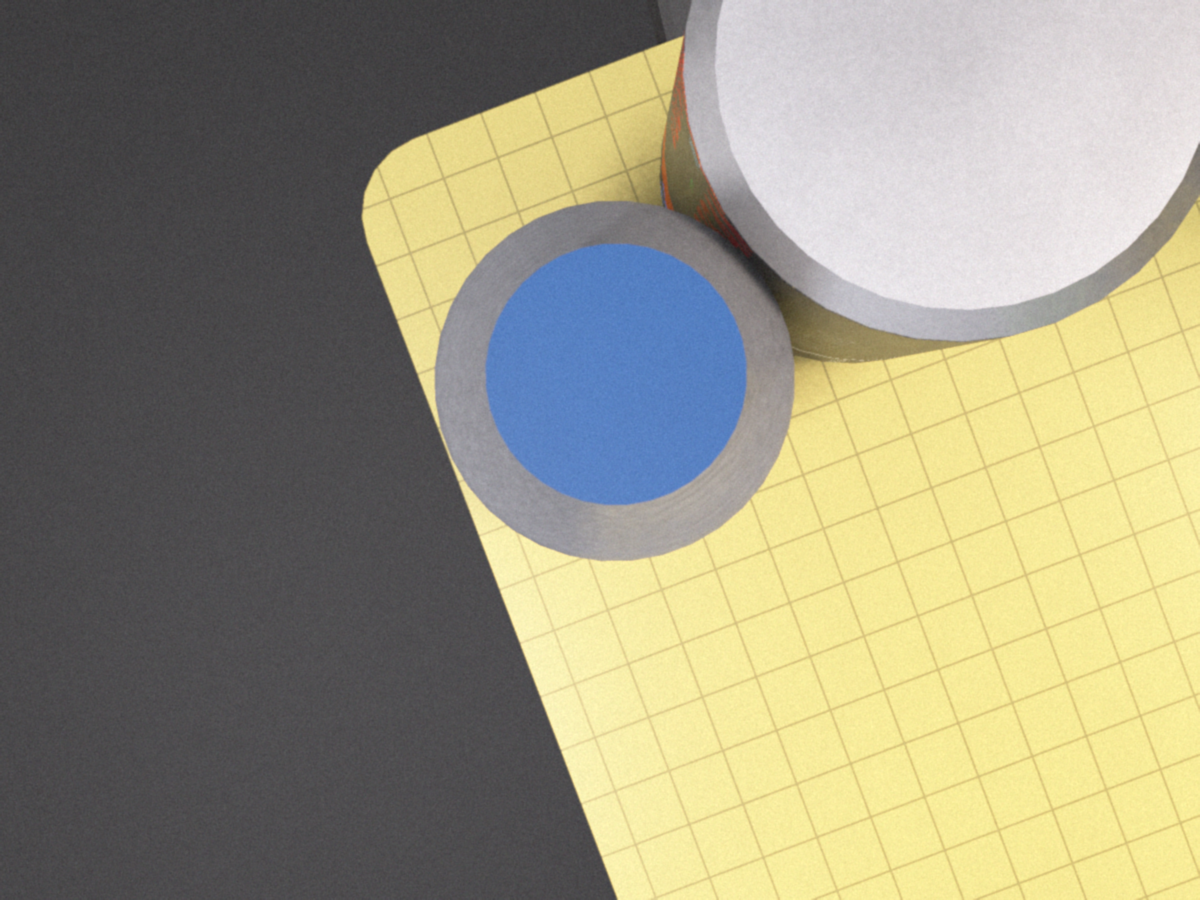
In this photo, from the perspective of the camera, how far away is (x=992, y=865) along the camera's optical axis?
0.335 m

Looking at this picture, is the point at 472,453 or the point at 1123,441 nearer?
the point at 472,453

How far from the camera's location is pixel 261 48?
1150mm

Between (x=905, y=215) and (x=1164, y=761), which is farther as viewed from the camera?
(x=1164, y=761)

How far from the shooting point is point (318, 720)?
45.66 inches

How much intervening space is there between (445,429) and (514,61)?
95.3 centimetres

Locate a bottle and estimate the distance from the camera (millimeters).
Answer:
(614, 381), 193 millimeters

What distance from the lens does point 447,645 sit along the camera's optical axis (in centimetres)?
115.8

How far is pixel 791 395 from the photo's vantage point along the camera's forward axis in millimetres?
234

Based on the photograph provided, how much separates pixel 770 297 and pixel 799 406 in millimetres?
102

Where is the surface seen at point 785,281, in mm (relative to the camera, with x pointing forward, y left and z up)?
(228, -25, 23)

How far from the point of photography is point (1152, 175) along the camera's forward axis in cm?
22.3

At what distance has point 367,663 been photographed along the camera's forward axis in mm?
1159

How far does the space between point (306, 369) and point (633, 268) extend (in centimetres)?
98.4

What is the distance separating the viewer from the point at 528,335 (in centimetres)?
19.2

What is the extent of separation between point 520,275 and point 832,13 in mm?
54

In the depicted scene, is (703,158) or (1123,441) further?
(1123,441)

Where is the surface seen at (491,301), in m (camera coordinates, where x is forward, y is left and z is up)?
(0.222, 0.014, 0.020)
